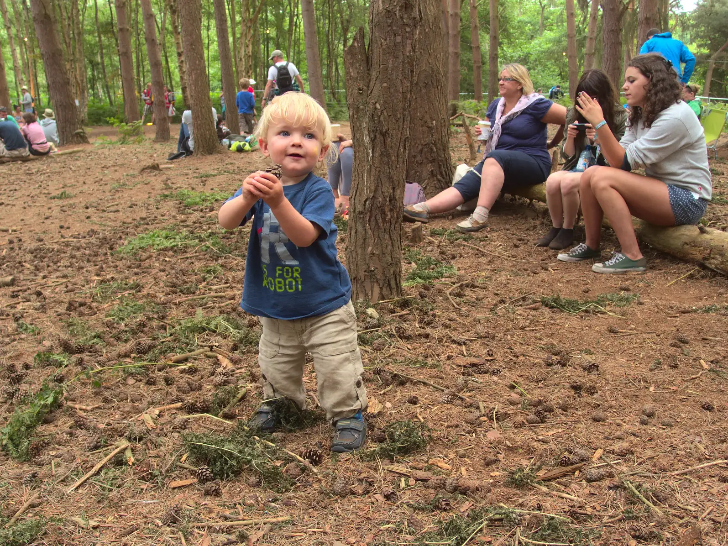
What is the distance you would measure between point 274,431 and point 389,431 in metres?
0.54

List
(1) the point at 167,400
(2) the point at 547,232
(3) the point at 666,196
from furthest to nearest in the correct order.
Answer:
(2) the point at 547,232 → (3) the point at 666,196 → (1) the point at 167,400

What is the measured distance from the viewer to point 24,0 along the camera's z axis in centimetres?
2983

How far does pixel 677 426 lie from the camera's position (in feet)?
9.01

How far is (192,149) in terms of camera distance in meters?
12.9

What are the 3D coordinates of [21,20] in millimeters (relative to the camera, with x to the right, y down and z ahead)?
(-19591, -14412, 35382)

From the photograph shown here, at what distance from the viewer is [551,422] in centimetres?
285

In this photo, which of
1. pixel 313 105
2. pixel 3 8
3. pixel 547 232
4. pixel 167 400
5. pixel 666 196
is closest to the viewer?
pixel 313 105

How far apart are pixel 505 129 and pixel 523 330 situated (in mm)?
3137

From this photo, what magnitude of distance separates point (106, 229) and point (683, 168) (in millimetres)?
5919

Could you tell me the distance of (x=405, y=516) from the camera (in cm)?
222

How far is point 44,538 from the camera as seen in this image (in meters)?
2.14

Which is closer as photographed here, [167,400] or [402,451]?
[402,451]

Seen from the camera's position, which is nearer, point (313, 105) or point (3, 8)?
point (313, 105)

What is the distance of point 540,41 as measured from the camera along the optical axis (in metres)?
56.7

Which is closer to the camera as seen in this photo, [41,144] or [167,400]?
[167,400]

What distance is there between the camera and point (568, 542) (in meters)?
2.03

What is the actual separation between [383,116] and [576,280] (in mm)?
2004

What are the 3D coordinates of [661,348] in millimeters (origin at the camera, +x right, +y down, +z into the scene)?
(1692, 430, 3525)

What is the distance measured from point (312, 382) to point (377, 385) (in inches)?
14.3

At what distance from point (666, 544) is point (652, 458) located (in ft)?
1.73

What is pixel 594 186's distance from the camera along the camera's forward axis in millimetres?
4902

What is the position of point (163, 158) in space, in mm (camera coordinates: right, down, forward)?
(-4261, -2426, 13134)
